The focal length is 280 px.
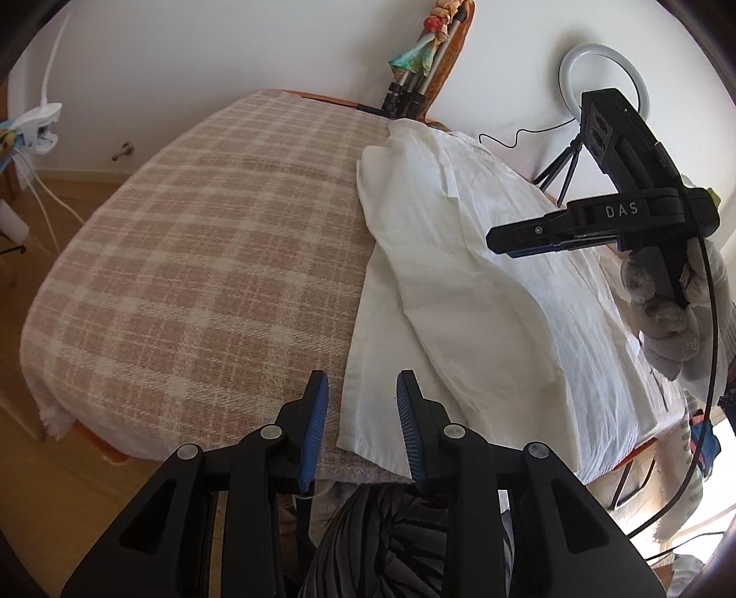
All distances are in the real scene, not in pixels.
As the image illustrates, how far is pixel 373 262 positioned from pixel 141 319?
153mm

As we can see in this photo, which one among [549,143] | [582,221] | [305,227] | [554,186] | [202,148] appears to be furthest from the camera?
[554,186]

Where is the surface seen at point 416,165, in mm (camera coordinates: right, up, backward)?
(51, 134, -244)

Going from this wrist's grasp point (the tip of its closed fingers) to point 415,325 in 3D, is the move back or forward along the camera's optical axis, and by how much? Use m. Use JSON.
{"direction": "forward", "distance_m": 0.034}

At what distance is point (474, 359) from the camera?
15.5 cm

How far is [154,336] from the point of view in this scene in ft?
0.398

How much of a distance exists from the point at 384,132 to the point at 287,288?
0.362 metres

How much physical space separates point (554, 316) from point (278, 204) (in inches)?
10.66

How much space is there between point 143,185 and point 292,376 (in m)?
0.225

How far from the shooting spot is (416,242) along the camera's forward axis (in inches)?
7.88

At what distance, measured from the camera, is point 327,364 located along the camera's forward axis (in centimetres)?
14.4

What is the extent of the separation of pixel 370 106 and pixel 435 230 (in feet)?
1.595

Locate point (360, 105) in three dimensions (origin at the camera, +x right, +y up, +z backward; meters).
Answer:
(-0.003, 0.394, -0.457)

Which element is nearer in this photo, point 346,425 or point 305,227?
point 346,425

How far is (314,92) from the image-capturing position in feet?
1.593

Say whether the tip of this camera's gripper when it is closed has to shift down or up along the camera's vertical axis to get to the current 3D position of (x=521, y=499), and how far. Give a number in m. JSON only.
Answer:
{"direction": "down", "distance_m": 0.018}

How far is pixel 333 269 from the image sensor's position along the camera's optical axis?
0.603ft

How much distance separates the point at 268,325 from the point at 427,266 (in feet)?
0.363

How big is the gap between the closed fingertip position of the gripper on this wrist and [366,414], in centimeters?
1.9

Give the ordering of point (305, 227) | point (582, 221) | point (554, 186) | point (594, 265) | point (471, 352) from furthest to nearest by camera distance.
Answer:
point (554, 186), point (594, 265), point (305, 227), point (471, 352), point (582, 221)

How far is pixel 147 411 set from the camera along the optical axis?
0.327 ft

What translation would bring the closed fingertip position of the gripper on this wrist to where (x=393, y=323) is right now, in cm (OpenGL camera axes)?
(1.8, 2.4, -3.5)

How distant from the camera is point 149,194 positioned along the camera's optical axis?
17.7 centimetres

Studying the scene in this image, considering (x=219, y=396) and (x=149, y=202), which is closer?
(x=219, y=396)

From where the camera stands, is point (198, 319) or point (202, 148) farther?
point (202, 148)

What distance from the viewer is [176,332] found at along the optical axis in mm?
127

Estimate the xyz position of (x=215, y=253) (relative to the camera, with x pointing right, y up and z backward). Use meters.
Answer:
(-0.095, 0.034, -0.164)
